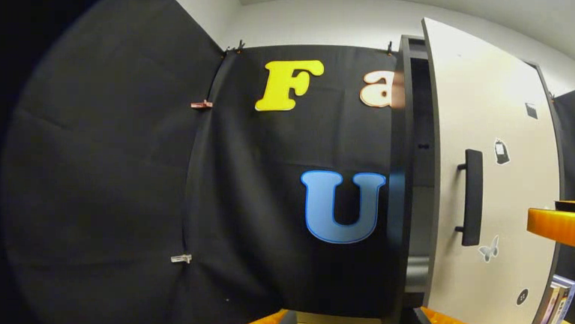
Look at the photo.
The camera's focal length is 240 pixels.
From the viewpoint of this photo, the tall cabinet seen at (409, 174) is 15in away.
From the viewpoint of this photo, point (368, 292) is 29in away.
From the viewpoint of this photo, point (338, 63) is 40in away.
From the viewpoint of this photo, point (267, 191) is 37in away.
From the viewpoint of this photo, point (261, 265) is 35in away.
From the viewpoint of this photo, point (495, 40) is 40in away.
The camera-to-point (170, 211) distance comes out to 34in.
